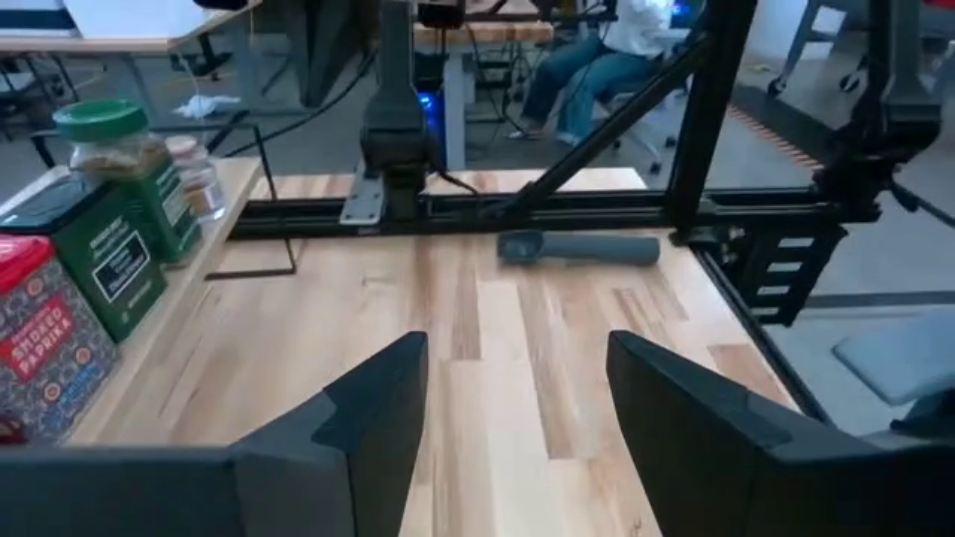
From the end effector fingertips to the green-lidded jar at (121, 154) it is 29.8 cm.
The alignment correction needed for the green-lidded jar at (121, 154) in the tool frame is 22.5 cm left and 2.4 cm up.
